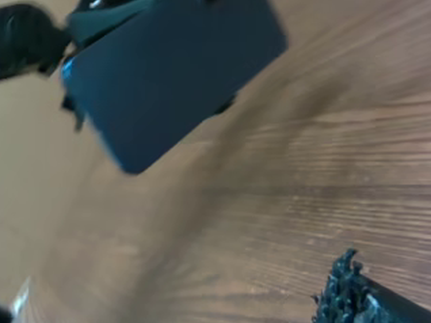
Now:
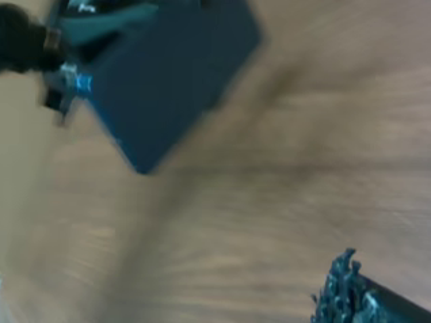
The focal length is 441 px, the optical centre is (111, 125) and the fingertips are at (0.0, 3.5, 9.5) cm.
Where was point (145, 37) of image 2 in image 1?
[138, 26]
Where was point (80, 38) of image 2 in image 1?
[86, 32]
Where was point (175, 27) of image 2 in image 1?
[176, 21]
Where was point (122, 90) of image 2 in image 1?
[108, 80]
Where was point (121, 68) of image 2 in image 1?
[107, 56]
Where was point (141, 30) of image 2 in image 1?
[135, 19]
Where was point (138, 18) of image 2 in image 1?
[138, 9]
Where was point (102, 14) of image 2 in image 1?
[108, 8]
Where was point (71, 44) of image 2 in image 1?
[77, 38]
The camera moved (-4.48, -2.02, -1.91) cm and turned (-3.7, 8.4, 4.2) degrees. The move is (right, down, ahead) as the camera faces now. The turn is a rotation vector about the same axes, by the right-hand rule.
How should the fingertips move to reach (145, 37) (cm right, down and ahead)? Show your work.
In image 1: (138, 26)
Lens distortion: small
With the camera's turn undone = (138, 26) rotated by (3.7, -8.4, -4.2) degrees = (65, -4)
Shift in x = 65 - 145 = -80 px
Pixels from centre = 65 - 111 = -46 px
Depth = (focal length * move right - pixels from centre * move ahead) / shift = (441 * (-4.48) - (-46) * (-1.91)) / (-80) = (-1975.68 - 87.86) / (-80) = -2063.54 / (-80) = 25.8 cm
Right of the camera = (x - centre x) * depth / focal length = (145 - 111) * 25.8 / 441 = 2.0 cm
Down from the camera = (y - centre y) * depth / focal length = (37 - 125) * 25.8 / 441 = -5.1 cm
From the fingertips = (right, down, depth) - fingertips = (2.0, -5.1, 25.8) - (0.0, 3.5, 9.5) = (2.0, -8.6, 16.3) cm
Between the fingers? no
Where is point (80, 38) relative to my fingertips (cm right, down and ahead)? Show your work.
In image 1: (86, 32)
Lens distortion: small
With the camera's turn undone = (86, 32) rotated by (3.7, -8.4, -4.2) degrees = (11, 4)
Shift in x = 11 - 80 = -69 px
Pixels from centre = 11 - 111 = -100 px
Depth = (focal length * move right - pixels from centre * move ahead) / shift = (441 * (-4.48) - (-100) * (-1.91)) / (-69) = (-1975.68 - 191) / (-69) = -2166.68 / (-69) = 31.4 cm
Right of the camera = (x - centre x) * depth / focal length = (80 - 111) * 31.4 / 441 = -2.2 cm
Down from the camera = (y - centre y) * depth / focal length = (38 - 125) * 31.4 / 441 = -6.2 cm
From the fingertips = (right, down, depth) - fingertips = (-2.2, -6.2, 31.4) - (0.0, 3.5, 9.5) = (-2.2, -9.7, 21.9) cm
Between the fingers? no
